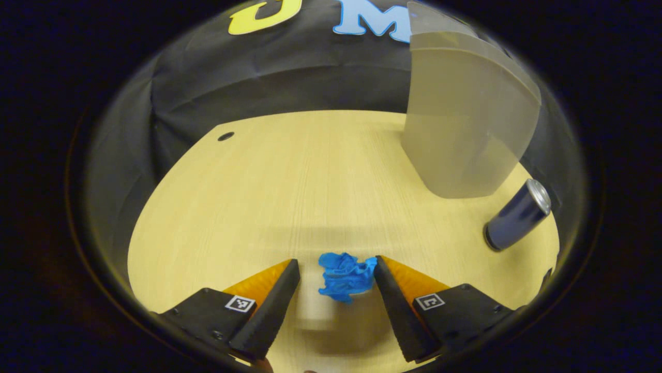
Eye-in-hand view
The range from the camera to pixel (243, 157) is 313 millimetres.
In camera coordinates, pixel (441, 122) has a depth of 160 millimetres.
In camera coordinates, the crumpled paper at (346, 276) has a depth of 126 millimetres.
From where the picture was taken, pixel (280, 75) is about 437 millimetres away.
